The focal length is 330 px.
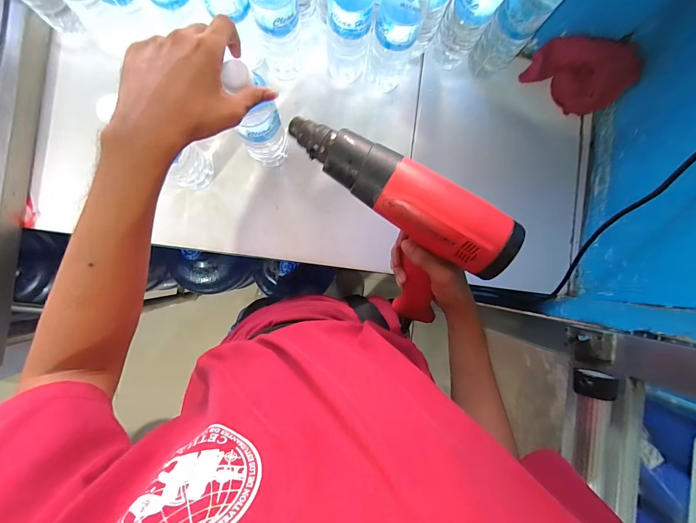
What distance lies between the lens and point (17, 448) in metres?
0.211

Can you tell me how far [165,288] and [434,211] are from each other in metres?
1.059

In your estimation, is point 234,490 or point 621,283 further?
point 621,283

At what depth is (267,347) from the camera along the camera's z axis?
1.217 feet

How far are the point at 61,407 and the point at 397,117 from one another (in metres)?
0.545

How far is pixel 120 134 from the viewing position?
0.820 ft

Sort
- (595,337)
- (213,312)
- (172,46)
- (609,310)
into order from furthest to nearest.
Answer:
(213,312) → (609,310) → (595,337) → (172,46)

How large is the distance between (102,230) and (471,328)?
1.255 ft

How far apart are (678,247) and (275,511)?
20.67 inches

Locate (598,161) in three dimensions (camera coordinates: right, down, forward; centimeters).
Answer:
(42.4, -17.0, 56.1)

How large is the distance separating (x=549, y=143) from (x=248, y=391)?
60.2 centimetres

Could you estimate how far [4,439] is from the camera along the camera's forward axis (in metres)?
0.216

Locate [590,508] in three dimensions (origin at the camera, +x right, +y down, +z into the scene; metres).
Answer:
(0.204, 0.207, 0.278)

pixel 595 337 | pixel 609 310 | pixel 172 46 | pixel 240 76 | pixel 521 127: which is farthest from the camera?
pixel 521 127

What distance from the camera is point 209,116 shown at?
0.284 meters

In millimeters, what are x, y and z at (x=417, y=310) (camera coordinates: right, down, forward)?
(94, 67, 452)

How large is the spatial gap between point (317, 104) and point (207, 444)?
499mm

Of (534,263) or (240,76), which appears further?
(534,263)

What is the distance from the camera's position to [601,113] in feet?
1.837

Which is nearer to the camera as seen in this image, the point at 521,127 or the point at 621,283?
the point at 621,283

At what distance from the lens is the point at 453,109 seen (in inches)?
21.99

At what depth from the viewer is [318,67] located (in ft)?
1.764

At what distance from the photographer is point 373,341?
37.0 cm
